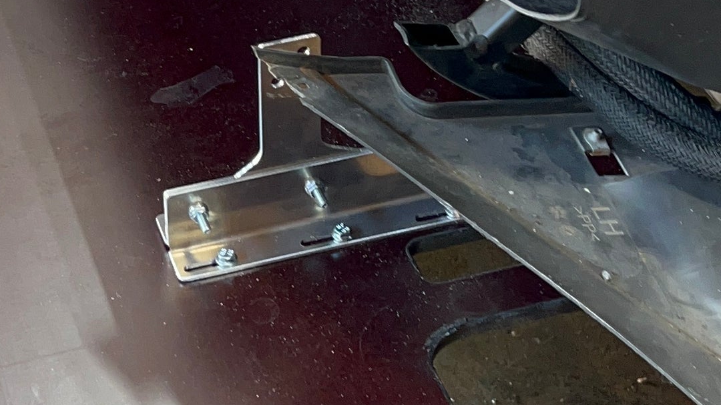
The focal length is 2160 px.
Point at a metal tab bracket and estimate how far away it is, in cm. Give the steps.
Pixel: (291, 193)
Edge pixels: (159, 225), (397, 169)
Span in pixels = √((397 − 159)² + (225 − 169)²) = 244 px
True span ≈ 16.4 cm
Depth = focal length × true span ÷ span in pixels = 2160 × 16.4 ÷ 244 = 145.2 cm
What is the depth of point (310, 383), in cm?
137.7
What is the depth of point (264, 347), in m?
1.391
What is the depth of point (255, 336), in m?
1.397
